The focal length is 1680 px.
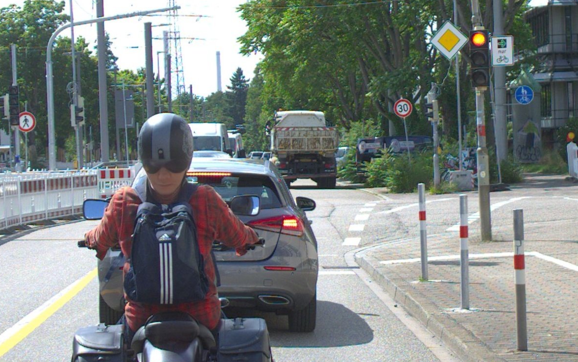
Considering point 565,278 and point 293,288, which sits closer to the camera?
point 293,288

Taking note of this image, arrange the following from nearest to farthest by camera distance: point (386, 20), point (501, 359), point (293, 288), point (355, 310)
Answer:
point (501, 359), point (293, 288), point (355, 310), point (386, 20)

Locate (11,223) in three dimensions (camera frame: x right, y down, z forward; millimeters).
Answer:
(-5287, 797, 31932)

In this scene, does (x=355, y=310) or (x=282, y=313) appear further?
(x=355, y=310)

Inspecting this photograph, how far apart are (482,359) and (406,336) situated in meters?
2.21

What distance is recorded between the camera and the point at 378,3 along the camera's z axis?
224 feet

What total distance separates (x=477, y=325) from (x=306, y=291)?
55.2 inches

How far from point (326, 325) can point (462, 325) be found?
1.11m

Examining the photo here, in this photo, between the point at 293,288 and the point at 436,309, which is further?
the point at 436,309

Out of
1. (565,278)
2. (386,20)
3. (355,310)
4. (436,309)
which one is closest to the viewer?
(436,309)

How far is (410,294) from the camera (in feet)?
55.8

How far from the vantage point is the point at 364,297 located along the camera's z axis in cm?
1728

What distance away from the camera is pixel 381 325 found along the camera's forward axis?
1444 cm

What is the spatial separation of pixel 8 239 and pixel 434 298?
16413mm

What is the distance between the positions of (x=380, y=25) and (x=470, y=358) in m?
66.1

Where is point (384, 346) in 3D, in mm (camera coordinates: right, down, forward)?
(738, 1275, 13011)

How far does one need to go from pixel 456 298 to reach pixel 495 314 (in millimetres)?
1642

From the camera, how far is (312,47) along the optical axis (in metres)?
77.1

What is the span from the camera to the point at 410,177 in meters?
54.7

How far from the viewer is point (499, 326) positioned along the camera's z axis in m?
13.2

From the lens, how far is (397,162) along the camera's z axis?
213 feet

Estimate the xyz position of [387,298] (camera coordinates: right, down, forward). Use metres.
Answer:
(1.01, 1.20, 17.35)

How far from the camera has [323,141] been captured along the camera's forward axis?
65060mm
